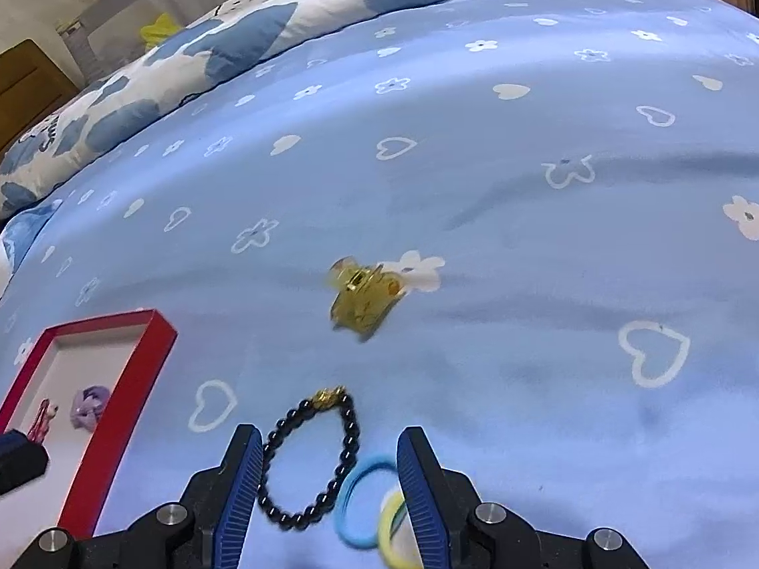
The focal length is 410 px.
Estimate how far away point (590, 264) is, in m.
0.190
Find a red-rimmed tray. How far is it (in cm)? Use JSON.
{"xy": [87, 467], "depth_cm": 22.3}
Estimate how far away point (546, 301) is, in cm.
19.1
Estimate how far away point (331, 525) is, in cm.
17.0
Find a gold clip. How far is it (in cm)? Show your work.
Pixel: (370, 291)
Opposite edges: (347, 327), (374, 265)
Apparent size = √((374 - 347)² + (327 - 265)²) = 68 px
Real size ≈ 3.8 cm
Depth = focal length · real size / apparent size = 410 · 3.8 / 68 = 22.9 cm
